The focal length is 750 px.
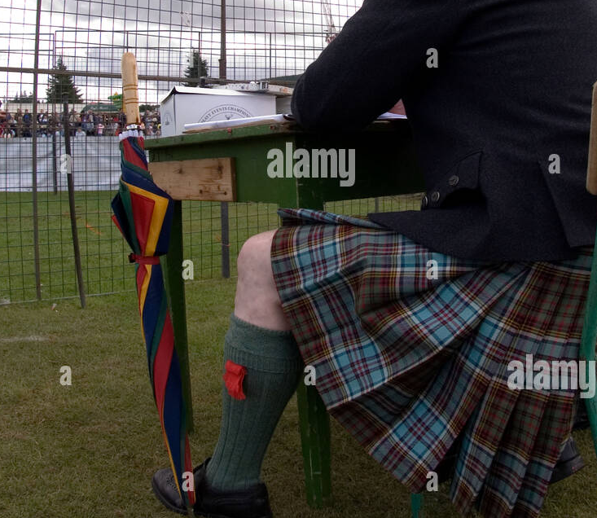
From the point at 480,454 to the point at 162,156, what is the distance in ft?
4.53

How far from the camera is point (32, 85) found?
14.3 ft

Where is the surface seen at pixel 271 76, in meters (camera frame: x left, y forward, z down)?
(0.19, 5.24, -1.30)

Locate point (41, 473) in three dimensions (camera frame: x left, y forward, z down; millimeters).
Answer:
(749, 2246, 624)

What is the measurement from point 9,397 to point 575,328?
87.0 inches

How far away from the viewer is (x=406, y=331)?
5.17 ft

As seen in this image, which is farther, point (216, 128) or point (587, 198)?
point (216, 128)

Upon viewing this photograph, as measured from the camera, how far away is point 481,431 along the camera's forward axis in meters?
1.59

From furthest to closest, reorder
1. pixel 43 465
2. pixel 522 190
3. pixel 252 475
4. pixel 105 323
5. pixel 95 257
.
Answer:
pixel 95 257, pixel 105 323, pixel 43 465, pixel 252 475, pixel 522 190

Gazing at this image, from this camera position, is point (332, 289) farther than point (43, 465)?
No

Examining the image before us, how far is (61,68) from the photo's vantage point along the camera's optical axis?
4.54 metres

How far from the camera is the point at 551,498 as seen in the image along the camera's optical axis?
81.5 inches

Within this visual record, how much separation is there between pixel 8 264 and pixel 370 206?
433 centimetres

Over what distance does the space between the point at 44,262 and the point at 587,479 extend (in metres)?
4.97

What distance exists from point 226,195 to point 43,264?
4.56 m

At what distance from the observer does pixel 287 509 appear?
202cm

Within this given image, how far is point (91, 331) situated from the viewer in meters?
3.94

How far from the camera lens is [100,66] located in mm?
4670

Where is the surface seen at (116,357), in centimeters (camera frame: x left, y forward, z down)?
(83, 347, 45)

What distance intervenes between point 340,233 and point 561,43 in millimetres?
616

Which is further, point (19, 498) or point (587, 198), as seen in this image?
point (19, 498)

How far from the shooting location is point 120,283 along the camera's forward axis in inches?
204

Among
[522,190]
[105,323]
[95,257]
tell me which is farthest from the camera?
[95,257]
